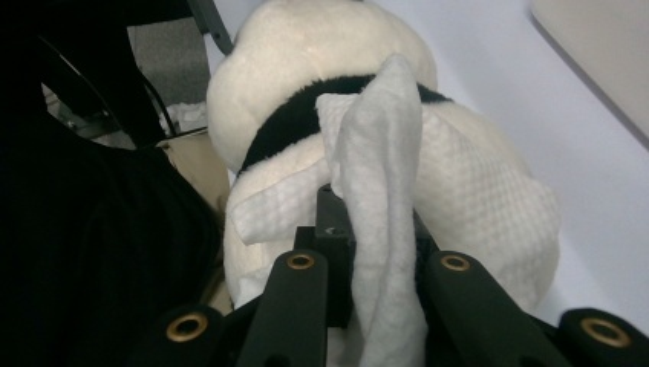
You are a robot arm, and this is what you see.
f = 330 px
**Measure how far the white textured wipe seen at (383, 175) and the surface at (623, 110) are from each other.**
25.6 cm

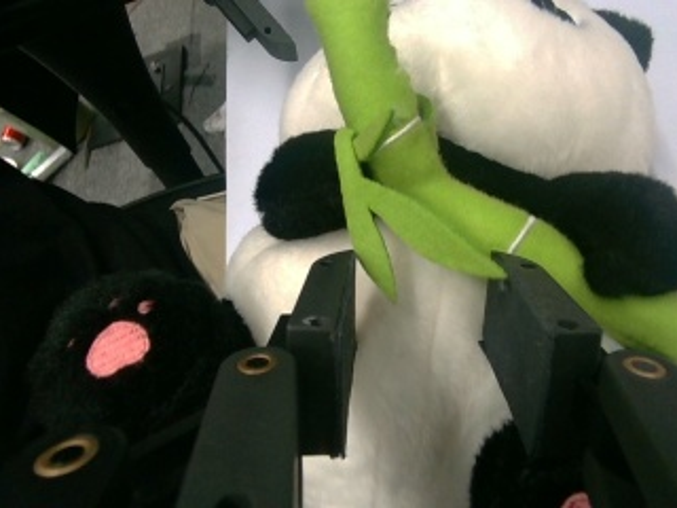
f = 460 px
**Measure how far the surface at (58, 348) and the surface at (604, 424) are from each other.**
12.0 cm

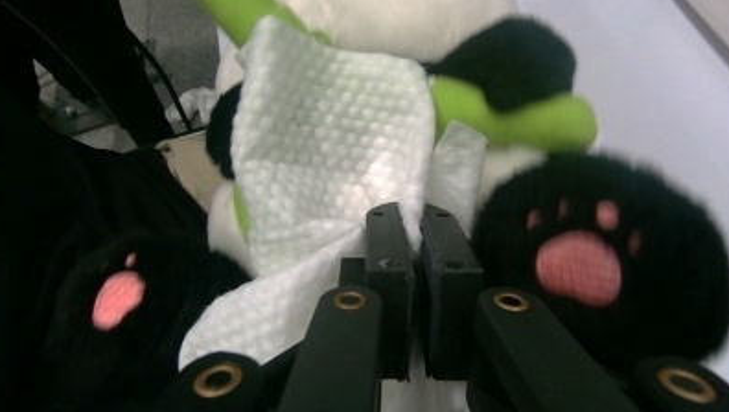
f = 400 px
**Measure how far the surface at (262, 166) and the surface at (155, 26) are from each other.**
165.5 cm

